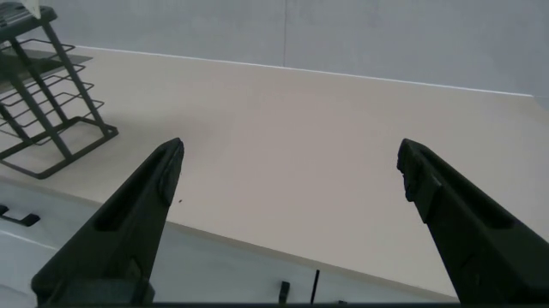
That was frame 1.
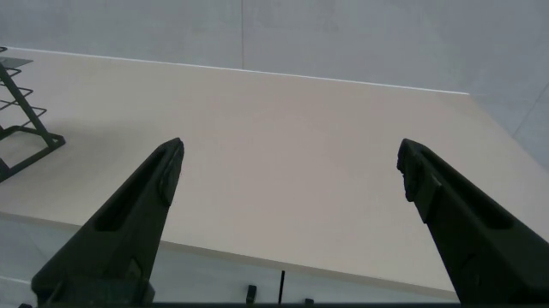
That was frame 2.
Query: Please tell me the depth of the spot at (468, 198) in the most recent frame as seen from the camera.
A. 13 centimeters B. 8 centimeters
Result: B
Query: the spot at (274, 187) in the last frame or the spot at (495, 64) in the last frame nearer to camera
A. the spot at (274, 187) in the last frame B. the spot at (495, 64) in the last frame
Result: A
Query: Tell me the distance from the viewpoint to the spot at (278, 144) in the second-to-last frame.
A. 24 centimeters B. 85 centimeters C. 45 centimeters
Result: C
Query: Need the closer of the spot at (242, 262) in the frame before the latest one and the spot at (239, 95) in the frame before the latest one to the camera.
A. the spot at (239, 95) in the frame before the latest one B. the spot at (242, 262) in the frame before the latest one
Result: B
